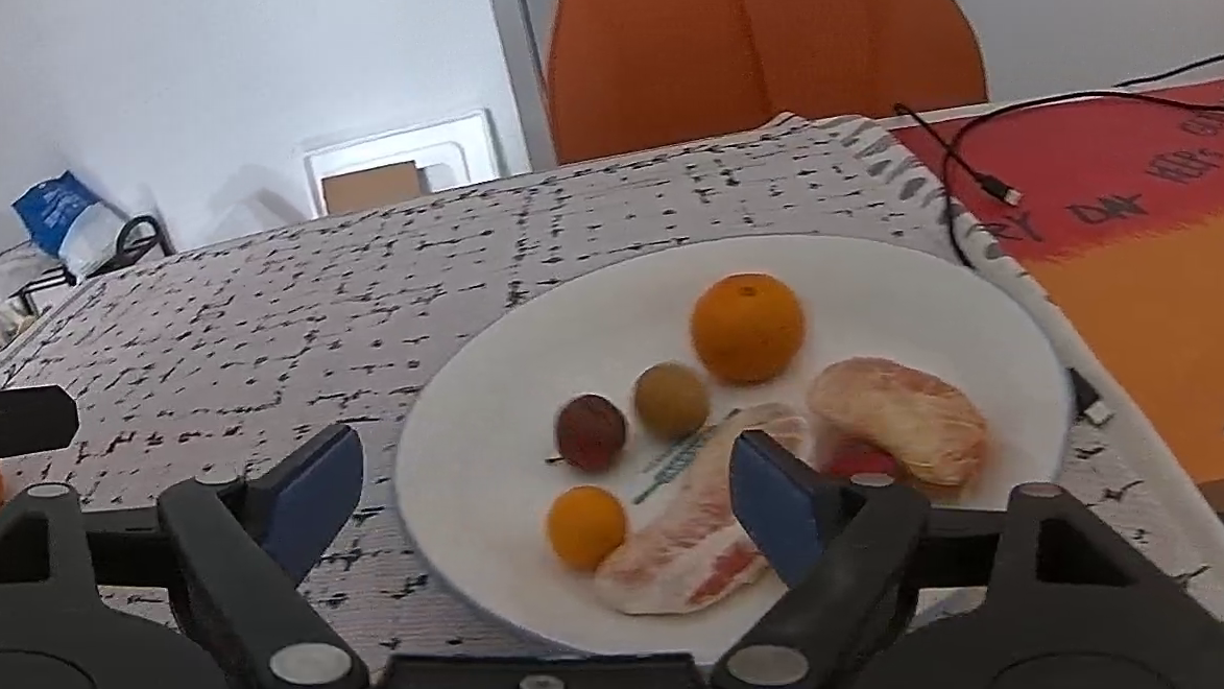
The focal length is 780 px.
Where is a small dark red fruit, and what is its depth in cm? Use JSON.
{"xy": [590, 431], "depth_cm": 25.2}
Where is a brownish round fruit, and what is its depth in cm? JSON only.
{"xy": [669, 400], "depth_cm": 25.2}
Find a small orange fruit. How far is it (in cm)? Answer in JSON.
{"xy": [586, 527], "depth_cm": 20.9}
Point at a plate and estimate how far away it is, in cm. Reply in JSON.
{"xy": [917, 284], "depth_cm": 25.9}
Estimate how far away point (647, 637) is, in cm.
16.9
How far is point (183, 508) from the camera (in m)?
0.08
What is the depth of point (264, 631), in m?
0.06
